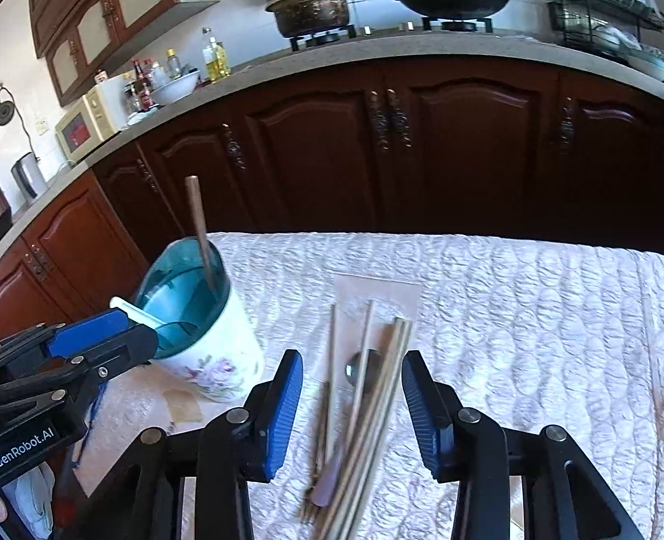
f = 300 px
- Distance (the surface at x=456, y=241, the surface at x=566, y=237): 61.0 cm
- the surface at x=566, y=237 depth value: 64.0 cm
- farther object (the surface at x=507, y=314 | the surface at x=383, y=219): The surface at x=383, y=219
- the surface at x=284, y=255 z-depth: 38.0 cm
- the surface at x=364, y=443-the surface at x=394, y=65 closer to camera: The surface at x=364, y=443
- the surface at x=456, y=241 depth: 31.4 cm
